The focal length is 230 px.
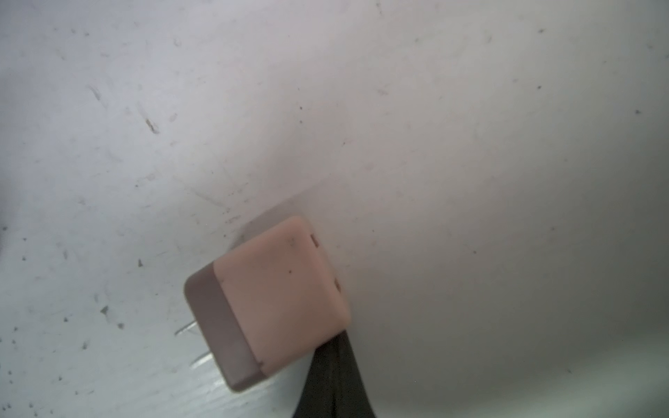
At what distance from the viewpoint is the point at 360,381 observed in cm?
6.7

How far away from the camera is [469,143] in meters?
0.10

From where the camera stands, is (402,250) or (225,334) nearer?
(225,334)

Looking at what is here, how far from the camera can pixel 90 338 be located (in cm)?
10.4

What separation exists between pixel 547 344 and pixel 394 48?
0.436 ft

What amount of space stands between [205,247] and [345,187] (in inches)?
2.60

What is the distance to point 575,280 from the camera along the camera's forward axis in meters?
0.10

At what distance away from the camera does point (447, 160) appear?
9.9 cm

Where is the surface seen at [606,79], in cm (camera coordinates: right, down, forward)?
(11.4, -4.9, 9.8)

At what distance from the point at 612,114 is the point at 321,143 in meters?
0.12

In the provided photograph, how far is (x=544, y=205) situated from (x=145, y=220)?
17.1 centimetres

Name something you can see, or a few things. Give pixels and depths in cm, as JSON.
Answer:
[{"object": "bench", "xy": [470, 145], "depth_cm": 9.9}, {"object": "plug", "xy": [268, 307], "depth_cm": 7.8}]

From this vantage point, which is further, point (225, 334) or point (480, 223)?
point (480, 223)

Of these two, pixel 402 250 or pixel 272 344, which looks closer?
pixel 272 344

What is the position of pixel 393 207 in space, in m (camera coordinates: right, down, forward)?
(0.026, 0.001, 0.100)

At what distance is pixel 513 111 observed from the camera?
0.10 metres

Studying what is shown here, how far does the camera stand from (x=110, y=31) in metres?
0.11

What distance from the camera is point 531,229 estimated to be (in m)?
0.10
